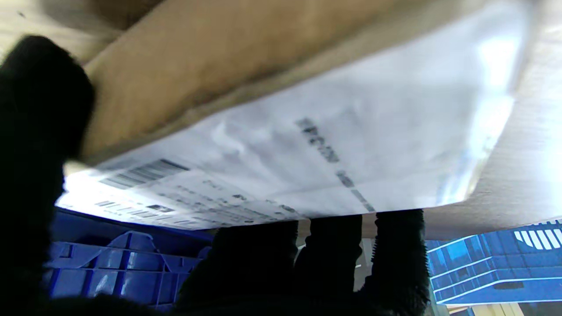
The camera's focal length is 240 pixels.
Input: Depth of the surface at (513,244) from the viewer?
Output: The depth is 0.448 m.
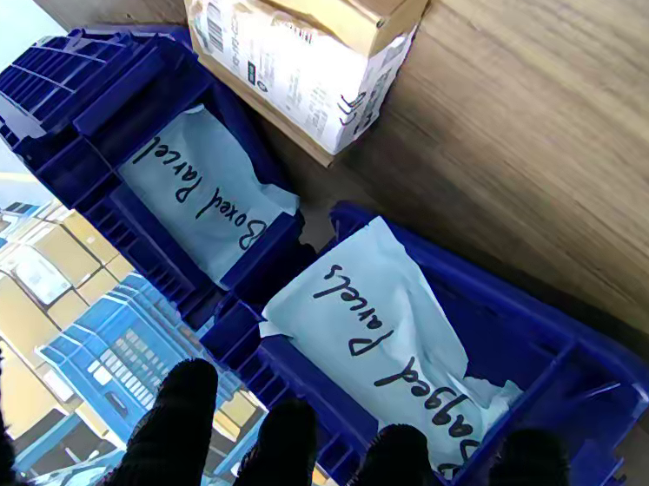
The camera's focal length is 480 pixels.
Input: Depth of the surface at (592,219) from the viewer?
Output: The depth is 0.203 m.
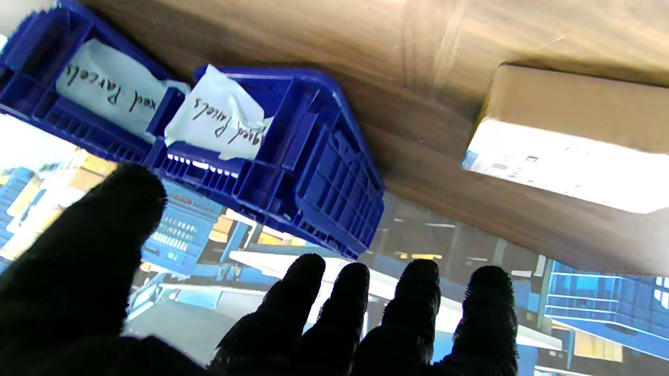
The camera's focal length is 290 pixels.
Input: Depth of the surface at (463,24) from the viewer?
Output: The depth is 0.176 m.
